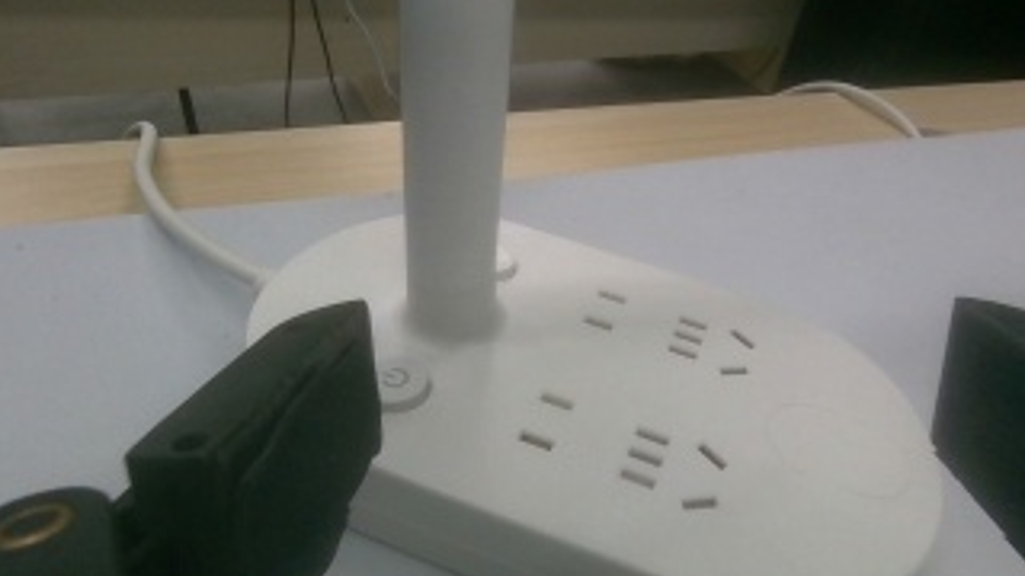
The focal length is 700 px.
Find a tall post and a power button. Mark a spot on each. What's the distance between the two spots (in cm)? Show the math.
Tall post: at (459, 116), depth: about 14.0 cm
Power button: at (408, 385), depth: about 16.2 cm
Difference across the image: about 5.9 cm
Depth difference = 16.2 - 14.0 = 2.2 cm
Straight-line distance = sqrt(difference across the image^2 + depth difference^2) = sqrt(5.9^2 + 2.2^2) = 6.3 cm
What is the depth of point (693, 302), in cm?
20.4
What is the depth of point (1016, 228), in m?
0.33
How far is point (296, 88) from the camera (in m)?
1.29
